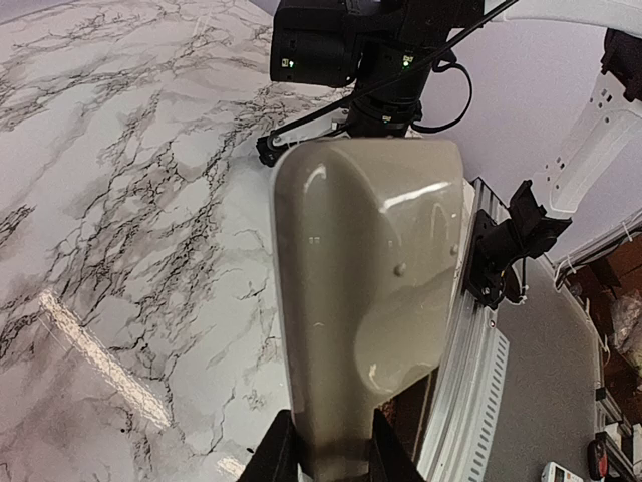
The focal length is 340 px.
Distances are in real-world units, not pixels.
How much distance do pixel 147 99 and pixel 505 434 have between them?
578 mm

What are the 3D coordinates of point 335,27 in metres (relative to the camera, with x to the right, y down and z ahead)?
(0.006, -0.156, 0.206)

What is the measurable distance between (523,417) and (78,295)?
0.52 meters

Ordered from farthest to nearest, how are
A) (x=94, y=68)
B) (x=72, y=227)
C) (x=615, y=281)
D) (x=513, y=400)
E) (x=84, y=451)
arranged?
1. (x=615, y=281)
2. (x=513, y=400)
3. (x=94, y=68)
4. (x=72, y=227)
5. (x=84, y=451)

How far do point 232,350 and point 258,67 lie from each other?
396mm

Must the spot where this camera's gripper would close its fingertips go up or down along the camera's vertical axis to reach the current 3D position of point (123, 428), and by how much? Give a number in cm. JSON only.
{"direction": "down", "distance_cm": 6.6}

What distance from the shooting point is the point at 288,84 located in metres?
0.46

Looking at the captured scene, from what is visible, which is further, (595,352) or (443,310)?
(595,352)

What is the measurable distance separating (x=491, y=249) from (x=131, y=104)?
1.669 ft

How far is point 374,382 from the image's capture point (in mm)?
72

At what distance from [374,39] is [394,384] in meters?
0.23

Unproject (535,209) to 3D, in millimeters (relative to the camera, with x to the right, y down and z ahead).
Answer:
(271, -51, 384)

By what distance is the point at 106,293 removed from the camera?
0.21 metres

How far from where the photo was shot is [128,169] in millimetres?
266

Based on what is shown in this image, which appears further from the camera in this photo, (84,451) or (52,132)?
(52,132)

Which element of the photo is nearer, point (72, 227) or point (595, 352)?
point (72, 227)

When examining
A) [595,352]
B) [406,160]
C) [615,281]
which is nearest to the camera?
[406,160]

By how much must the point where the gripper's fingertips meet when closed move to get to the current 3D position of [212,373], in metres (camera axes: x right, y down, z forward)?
(-0.085, 0.038, 0.133)

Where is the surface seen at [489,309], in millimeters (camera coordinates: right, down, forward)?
(230, 87, 439)

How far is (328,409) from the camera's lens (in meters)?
0.07

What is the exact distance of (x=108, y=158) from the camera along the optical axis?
0.848 ft

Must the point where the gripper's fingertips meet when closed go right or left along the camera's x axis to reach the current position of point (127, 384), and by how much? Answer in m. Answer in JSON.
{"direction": "left", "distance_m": 0.137}

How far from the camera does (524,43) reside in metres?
0.44

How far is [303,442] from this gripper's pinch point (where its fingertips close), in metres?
0.02

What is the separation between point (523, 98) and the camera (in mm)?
502

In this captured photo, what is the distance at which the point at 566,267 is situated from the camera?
63.3cm

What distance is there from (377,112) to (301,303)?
0.24m
